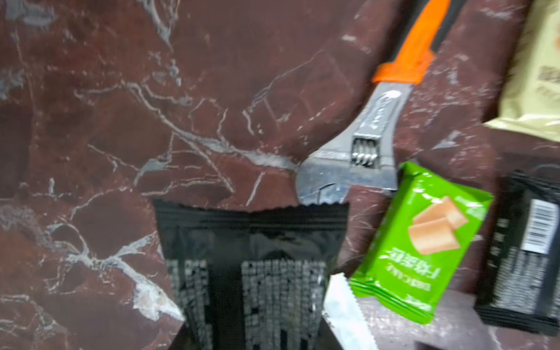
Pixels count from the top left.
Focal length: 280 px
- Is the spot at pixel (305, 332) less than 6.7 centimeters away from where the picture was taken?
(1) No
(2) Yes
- 1
